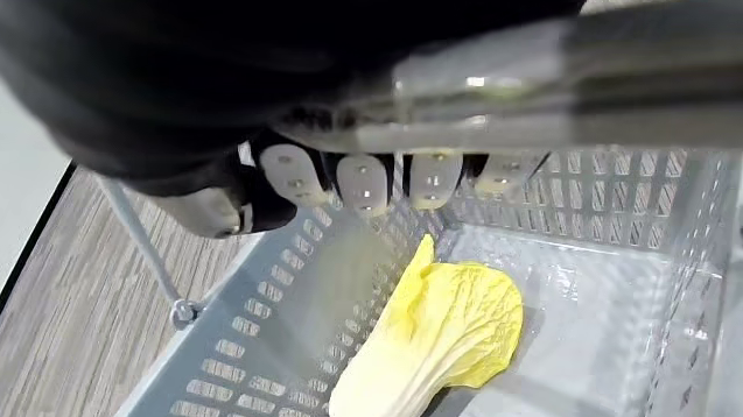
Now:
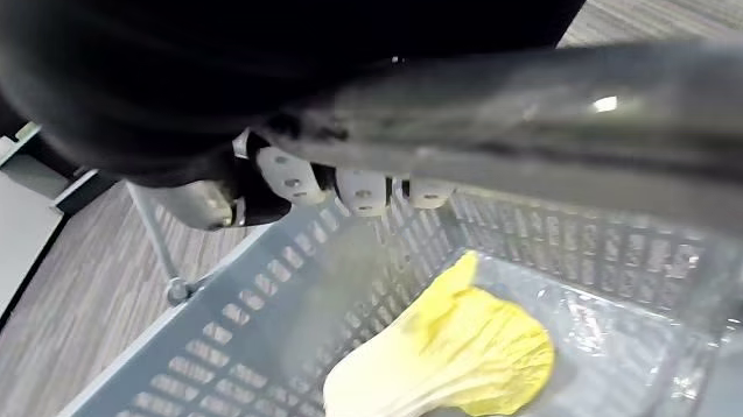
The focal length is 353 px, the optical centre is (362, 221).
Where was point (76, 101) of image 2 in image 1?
on the gripper
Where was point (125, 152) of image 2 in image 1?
on the gripper
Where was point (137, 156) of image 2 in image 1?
on the gripper
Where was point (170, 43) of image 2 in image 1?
on the gripper
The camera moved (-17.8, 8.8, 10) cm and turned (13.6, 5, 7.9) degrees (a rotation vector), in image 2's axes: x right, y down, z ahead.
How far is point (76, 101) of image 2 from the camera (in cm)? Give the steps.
Same point in image 1: it moves with the camera, so can't triangulate
Depth by eye ≈ 5.4 cm
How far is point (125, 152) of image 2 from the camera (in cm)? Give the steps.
Same point in image 1: it moves with the camera, so can't triangulate
Depth by eye ≈ 6.2 cm
